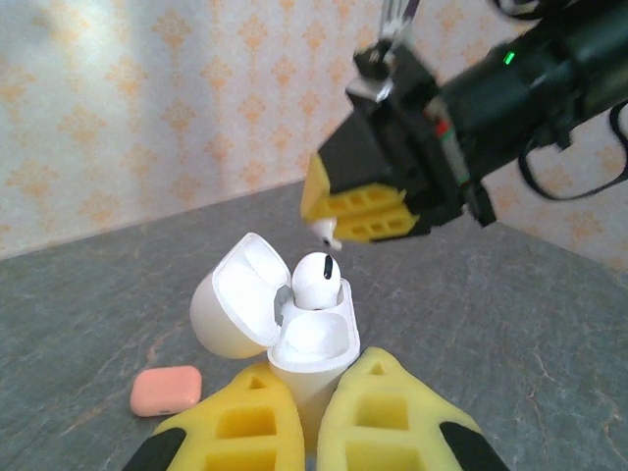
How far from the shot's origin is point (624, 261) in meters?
0.66

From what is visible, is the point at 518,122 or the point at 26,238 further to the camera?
the point at 26,238

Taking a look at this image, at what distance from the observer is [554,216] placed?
0.72 meters

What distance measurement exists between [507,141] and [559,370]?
354 millimetres

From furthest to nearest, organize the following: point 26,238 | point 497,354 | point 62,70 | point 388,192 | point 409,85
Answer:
point 26,238 > point 62,70 > point 497,354 > point 388,192 > point 409,85

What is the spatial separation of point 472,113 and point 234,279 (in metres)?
0.16

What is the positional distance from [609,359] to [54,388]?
0.59 metres

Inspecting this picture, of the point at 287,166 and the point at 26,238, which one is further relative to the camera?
the point at 287,166

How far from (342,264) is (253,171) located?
11.90 inches

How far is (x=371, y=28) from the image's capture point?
0.82m

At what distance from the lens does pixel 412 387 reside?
7.1 cm

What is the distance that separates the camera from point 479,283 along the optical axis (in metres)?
0.56

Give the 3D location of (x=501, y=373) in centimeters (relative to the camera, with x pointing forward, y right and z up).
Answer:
(41.3, 20.8, -14.8)

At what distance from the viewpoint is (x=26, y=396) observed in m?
0.34

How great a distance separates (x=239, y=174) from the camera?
2.440 ft

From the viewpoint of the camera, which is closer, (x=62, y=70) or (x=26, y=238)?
(x=62, y=70)

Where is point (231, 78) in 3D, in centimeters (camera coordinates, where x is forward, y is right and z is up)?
(65.2, -13.3, 26.9)

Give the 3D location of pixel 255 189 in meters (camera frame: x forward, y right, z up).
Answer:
(0.784, -0.109, 0.094)

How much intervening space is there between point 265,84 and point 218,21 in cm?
13.6

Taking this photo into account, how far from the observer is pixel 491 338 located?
459 millimetres

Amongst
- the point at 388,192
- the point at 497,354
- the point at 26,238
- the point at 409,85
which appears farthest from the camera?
the point at 26,238

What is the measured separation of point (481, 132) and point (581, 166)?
2.025 feet

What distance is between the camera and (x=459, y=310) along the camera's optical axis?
50.1 cm
